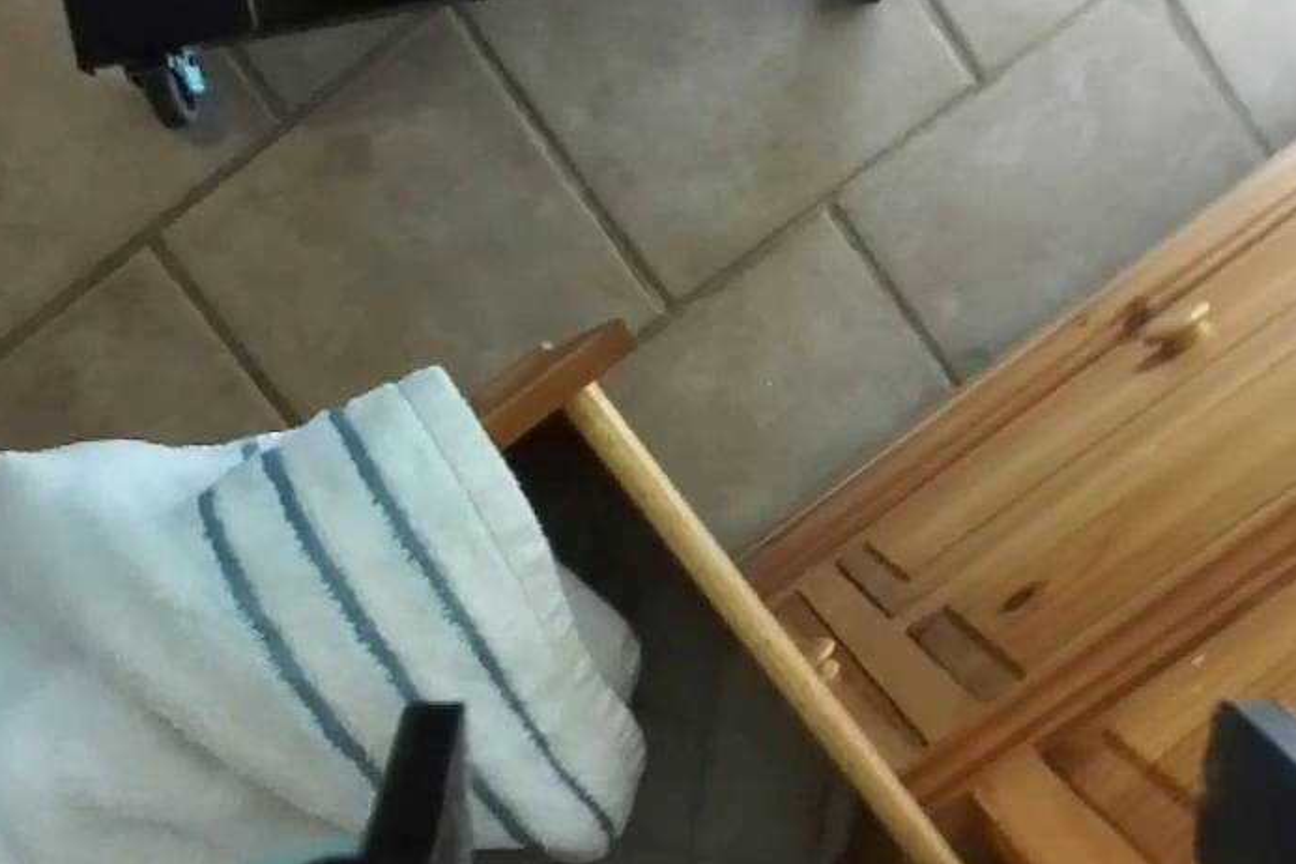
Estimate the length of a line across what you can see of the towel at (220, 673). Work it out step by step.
True span ≈ 13.6 cm
Edge pixels: (172, 448), (261, 857)
Apparent span = sqrt((261 - 172)^2 + (857 - 448)^2) = 419 px
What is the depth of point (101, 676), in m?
0.412
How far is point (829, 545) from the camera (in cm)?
105.2
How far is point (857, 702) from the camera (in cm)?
76.7
